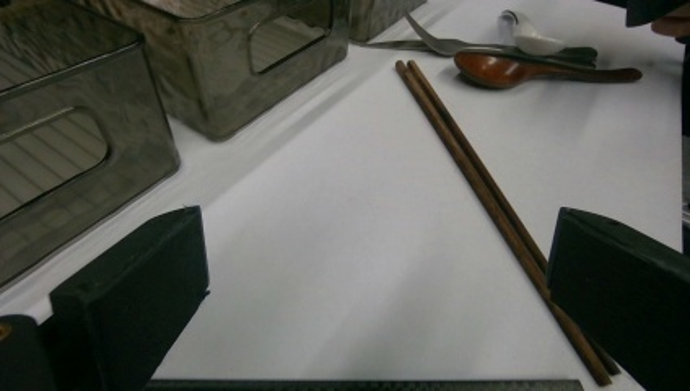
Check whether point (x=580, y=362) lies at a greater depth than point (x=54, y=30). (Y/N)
N
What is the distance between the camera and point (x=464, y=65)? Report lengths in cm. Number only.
27.6
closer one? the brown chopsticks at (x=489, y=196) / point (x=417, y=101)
brown chopsticks at (x=489, y=196)
